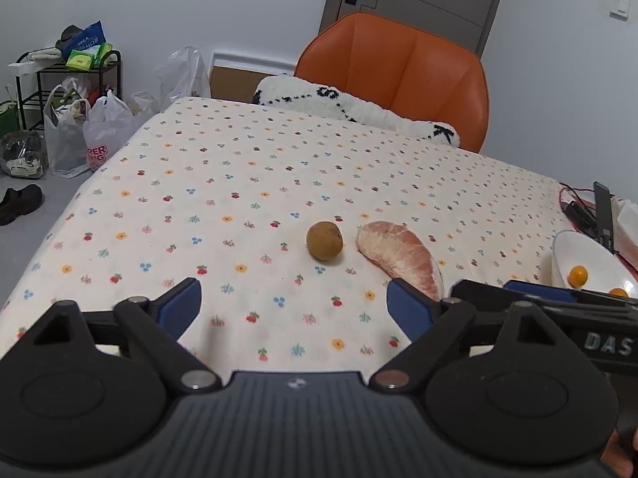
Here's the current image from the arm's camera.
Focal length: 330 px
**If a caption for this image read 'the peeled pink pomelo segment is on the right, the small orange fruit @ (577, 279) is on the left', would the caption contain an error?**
yes

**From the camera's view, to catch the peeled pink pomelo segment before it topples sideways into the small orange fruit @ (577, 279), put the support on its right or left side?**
right

